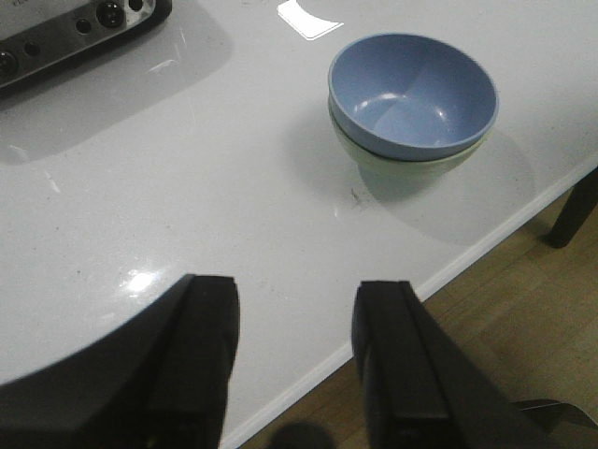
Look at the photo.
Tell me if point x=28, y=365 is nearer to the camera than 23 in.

yep

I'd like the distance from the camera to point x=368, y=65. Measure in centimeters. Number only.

40.6

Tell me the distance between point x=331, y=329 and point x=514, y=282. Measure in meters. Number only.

0.958

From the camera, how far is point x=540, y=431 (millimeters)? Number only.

68

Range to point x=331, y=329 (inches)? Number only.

13.1

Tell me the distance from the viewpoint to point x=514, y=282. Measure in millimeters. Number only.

1140

